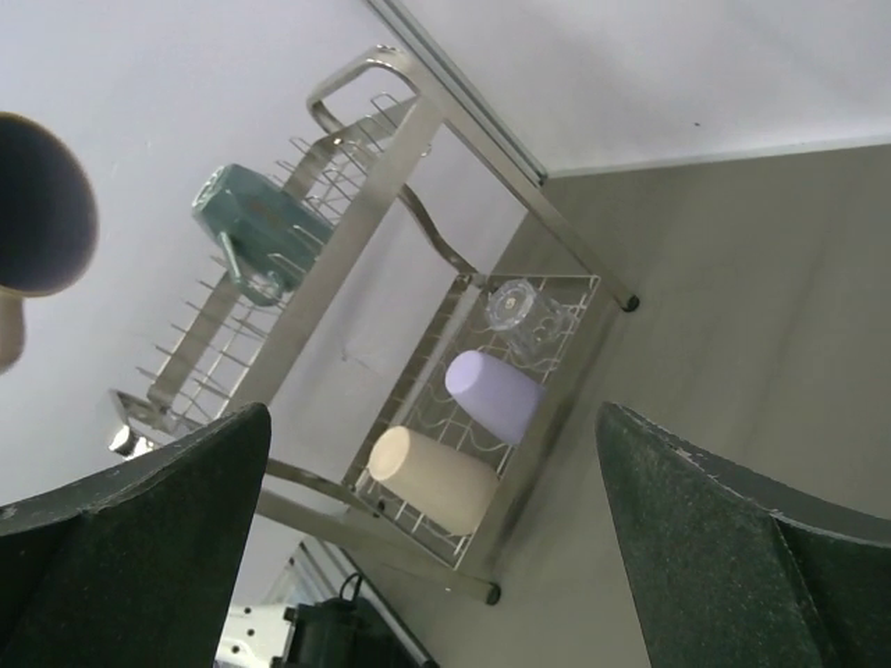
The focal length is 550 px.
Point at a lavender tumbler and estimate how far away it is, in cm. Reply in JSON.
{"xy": [494, 394], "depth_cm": 57.3}
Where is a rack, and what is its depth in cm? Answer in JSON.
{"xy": [405, 155], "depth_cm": 47.4}
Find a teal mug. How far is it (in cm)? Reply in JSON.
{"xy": [254, 212], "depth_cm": 47.7}
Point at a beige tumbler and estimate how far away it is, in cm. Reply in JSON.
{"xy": [433, 478], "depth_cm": 54.9}
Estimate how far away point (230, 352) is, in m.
0.792
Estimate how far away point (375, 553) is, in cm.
49.9
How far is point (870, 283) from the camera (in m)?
0.494
